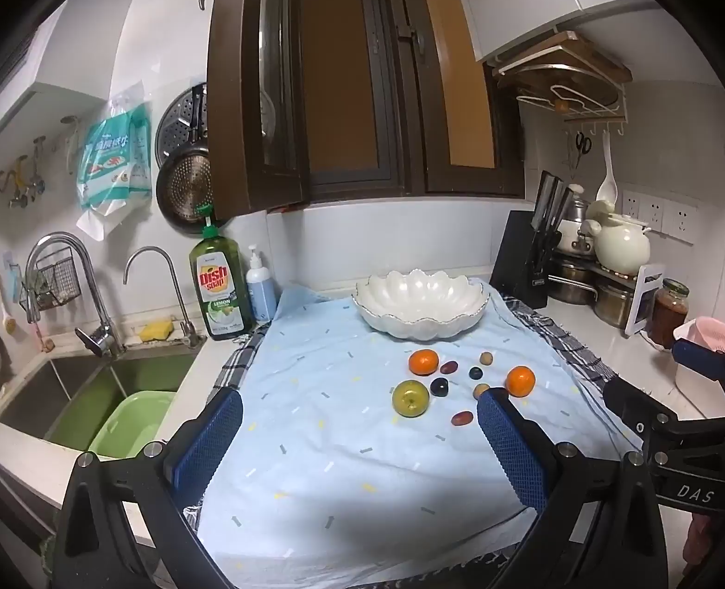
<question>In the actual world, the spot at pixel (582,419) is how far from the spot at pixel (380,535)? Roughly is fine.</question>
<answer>Between the spot at pixel (582,419) and the spot at pixel (380,535), the distance is 300 mm.</answer>
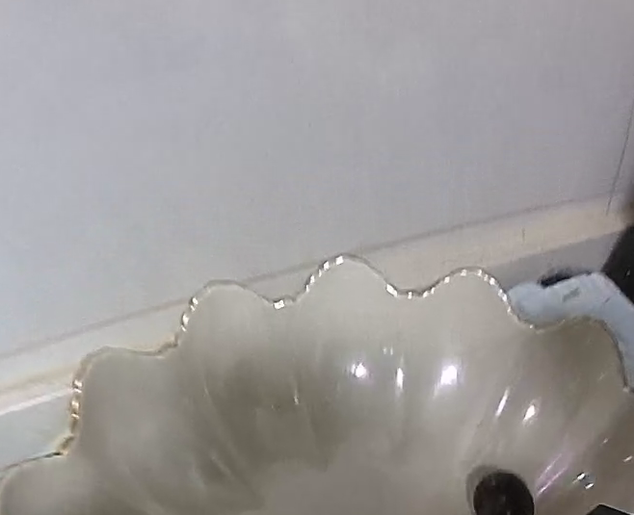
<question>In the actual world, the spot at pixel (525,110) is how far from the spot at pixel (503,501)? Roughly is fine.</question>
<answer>Between the spot at pixel (525,110) and the spot at pixel (503,501), the distance is 200 mm.</answer>
